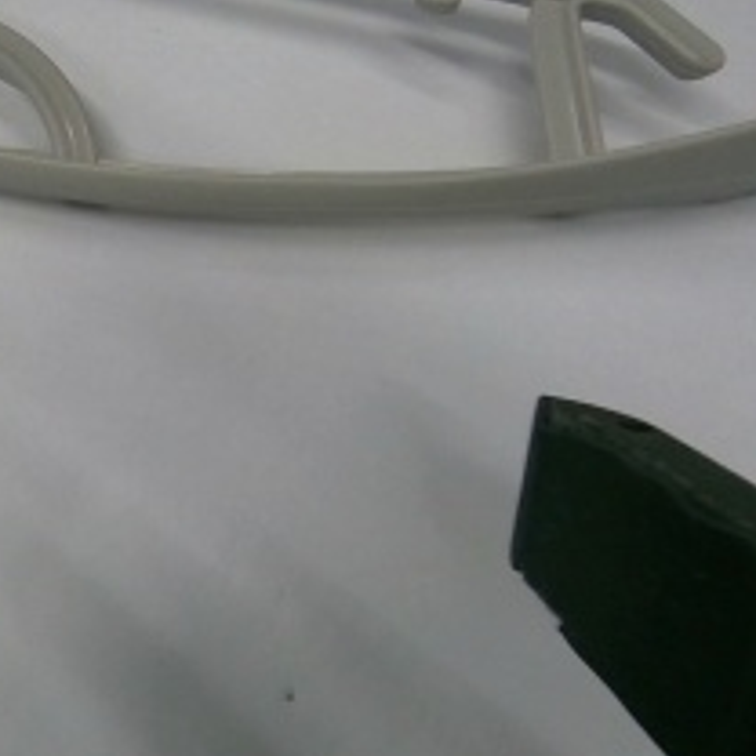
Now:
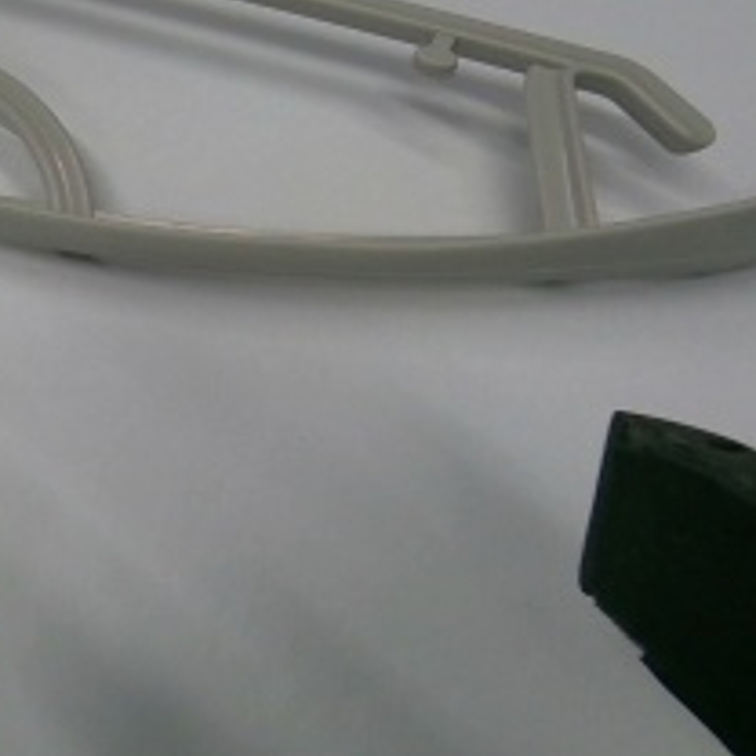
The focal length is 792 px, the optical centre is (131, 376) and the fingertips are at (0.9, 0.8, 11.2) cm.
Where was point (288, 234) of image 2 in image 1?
[292, 174]
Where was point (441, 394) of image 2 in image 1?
[447, 329]
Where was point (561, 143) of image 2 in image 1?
[567, 75]
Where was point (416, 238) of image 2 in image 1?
[420, 173]
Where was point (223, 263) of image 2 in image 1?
[228, 206]
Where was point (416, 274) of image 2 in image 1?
[420, 210]
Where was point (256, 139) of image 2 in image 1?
[258, 84]
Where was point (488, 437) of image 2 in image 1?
[494, 371]
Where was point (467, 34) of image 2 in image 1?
out of view
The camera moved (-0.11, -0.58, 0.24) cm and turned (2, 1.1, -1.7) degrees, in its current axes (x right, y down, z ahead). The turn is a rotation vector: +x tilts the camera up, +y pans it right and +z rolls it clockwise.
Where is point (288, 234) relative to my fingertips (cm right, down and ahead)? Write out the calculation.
Match in image 1: (292, 174)
Lens distortion: small
Without the rotation = (292, 174) rotated by (-2, -1.1, 1.7) degrees = (280, 208)
Parallax in y = 208 − 234 = -26 px
Pixels from centre = 208 − 376 = -168 px
Depth = (focal length × move down − pixels from centre × move ahead) ÷ parallax = (792 × (-0.58) − (-168) × 0.24) ÷ (-26) = (-459.36 − (-40.32)) ÷ (-26) = -419.04 ÷ (-26) = 16.1 cm
Right of the camera = (x − centre x) × depth ÷ focal length = (288 − 131) × 16.1 ÷ 792 = 3.2 cm
Down from the camera = (y − centre y) × depth ÷ focal length = (234 − 376) × 16.1 ÷ 792 = -2.9 cm
Offset = (right, down, depth) − fingertips = (3.2, -2.9, 16.1) − (0.9, 0.8, 11.2) = (2.3, -3.7, 4.9) cm
If I closed now, would that point be between the fingertips? no
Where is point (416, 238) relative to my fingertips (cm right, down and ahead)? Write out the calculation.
Match in image 1: (420, 173)
Lens distortion: small
Without the rotation = (420, 173) rotated by (-2, -1.1, 1.7) degrees = (406, 212)
Parallax in y = 212 − 238 = -26 px
Pixels from centre = 212 − 376 = -164 px
Depth = (focal length × move down − pixels from centre × move ahead) ÷ parallax = (792 × (-0.58) − (-164) × 0.24) ÷ (-26) = (-459.36 − (-39.36)) ÷ (-26) = -420 ÷ (-26) = 16.2 cm
Right of the camera = (x − centre x) × depth ÷ focal length = (416 − 131) × 16.2 ÷ 792 = 5.8 cm
Down from the camera = (y − centre y) × depth ÷ focal length = (238 − 376) × 16.2 ÷ 792 = -2.8 cm
Offset = (right, down, depth) − fingertips = (5.8, -2.8, 16.2) − (0.9, 0.8, 11.2) = (4.9, -3.6, 5.0) cm
If I closed now, would that point be between the fingertips? no
